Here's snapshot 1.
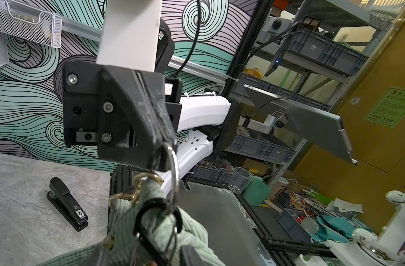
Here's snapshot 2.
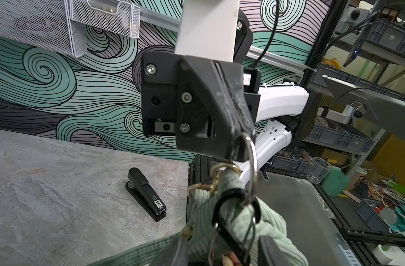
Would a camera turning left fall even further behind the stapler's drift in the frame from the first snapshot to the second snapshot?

Yes.

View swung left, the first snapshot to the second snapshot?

Yes.

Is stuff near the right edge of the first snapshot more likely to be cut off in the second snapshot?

Yes.

